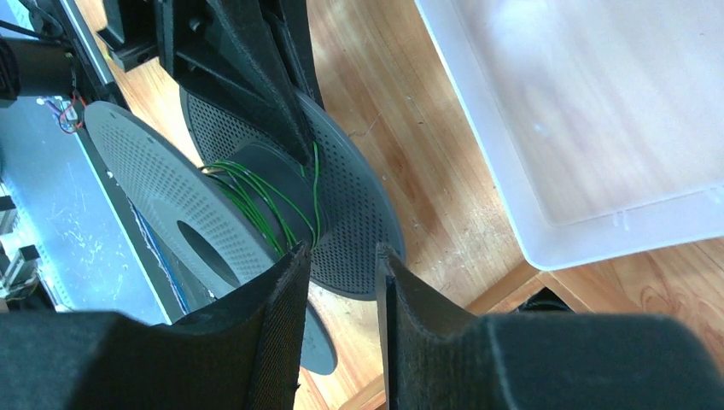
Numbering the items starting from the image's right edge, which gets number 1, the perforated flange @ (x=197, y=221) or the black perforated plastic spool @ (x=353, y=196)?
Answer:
The black perforated plastic spool.
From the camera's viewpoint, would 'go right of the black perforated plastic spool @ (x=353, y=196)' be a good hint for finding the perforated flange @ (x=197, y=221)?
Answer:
No.
